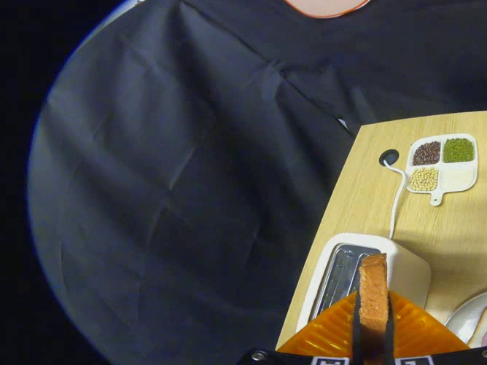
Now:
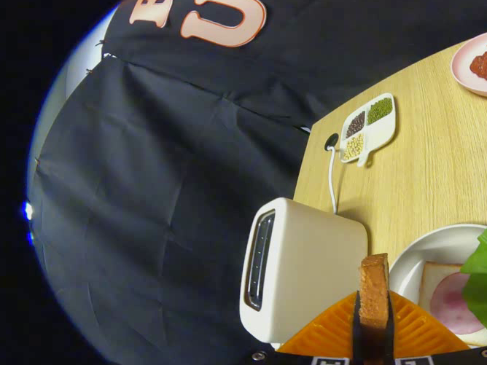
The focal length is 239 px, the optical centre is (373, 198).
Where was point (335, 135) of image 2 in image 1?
[394, 152]
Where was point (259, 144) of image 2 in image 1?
[291, 126]
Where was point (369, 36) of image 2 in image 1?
[465, 63]
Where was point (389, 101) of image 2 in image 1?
[470, 145]
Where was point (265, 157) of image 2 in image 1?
[293, 141]
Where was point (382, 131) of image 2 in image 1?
[460, 176]
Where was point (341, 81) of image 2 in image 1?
[406, 91]
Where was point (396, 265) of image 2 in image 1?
[463, 307]
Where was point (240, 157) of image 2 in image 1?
[266, 135]
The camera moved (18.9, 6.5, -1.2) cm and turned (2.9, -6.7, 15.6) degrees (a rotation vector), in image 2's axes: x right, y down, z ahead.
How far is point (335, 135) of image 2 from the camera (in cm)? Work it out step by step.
Same point in image 1: (394, 152)
Lens distortion: too large to triangulate
Depth by eye ≈ 60.1 cm
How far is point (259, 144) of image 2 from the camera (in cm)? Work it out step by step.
Same point in image 1: (291, 126)
Lens distortion: too large to triangulate
Depth by eye ≈ 87.3 cm
